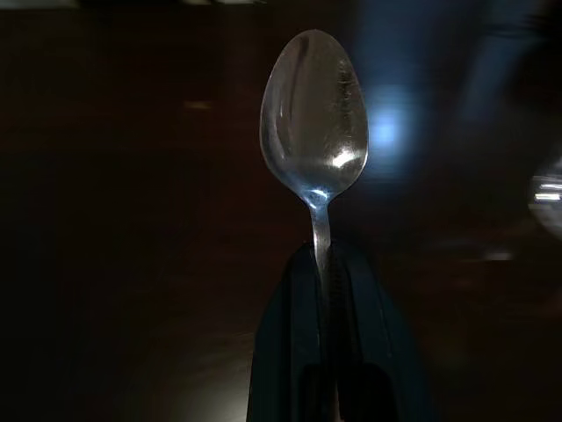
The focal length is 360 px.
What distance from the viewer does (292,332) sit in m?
0.071

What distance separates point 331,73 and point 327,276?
0.228 feet

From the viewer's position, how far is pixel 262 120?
12.1cm

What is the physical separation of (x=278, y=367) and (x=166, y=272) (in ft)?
0.417

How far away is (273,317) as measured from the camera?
77 millimetres

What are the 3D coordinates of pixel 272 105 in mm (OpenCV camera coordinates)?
(-3, -34, 121)

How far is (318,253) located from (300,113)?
1.86 inches

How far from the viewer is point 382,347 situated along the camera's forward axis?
6.8 centimetres

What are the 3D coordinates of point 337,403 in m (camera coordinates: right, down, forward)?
(0.012, 0.042, 0.075)

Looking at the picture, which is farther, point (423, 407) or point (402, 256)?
point (402, 256)

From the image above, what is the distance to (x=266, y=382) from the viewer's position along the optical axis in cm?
6.4

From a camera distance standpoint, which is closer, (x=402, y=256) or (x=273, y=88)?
(x=273, y=88)

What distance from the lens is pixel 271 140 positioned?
0.119m

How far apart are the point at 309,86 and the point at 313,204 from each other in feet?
0.130

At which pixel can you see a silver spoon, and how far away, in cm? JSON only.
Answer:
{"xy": [313, 119], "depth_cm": 11.9}

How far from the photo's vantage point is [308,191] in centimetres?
11.8

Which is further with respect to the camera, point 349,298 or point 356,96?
point 356,96

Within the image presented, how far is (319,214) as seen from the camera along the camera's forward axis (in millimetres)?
118
